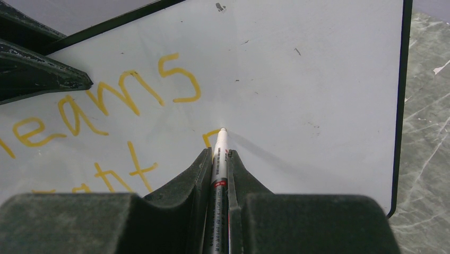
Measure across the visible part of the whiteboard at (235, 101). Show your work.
True span ~ 28.3 cm
Edges: (39, 95), (396, 106)
Span in pixels = sqrt((396 - 39)**2 + (106 - 95)**2) = 357 px
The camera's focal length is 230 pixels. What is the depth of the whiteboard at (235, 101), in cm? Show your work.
Distance = focal length * true span / span in pixels = 230 * 28.3 / 357 = 18.2 cm
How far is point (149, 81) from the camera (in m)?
0.17
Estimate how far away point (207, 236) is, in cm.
8.7
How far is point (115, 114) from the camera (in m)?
0.18
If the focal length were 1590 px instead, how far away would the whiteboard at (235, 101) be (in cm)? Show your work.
Distance = focal length * true span / span in pixels = 1590 * 28.3 / 357 = 126.0 cm
